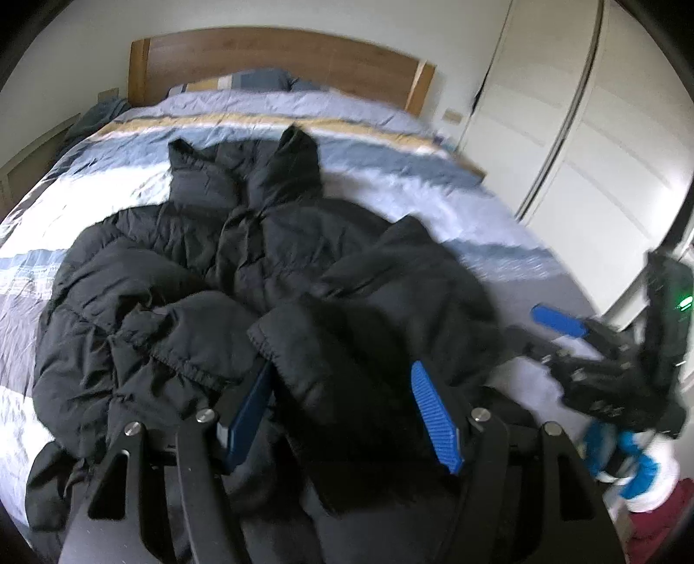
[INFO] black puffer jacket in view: Y
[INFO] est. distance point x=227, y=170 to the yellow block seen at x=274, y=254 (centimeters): No yellow block in this image
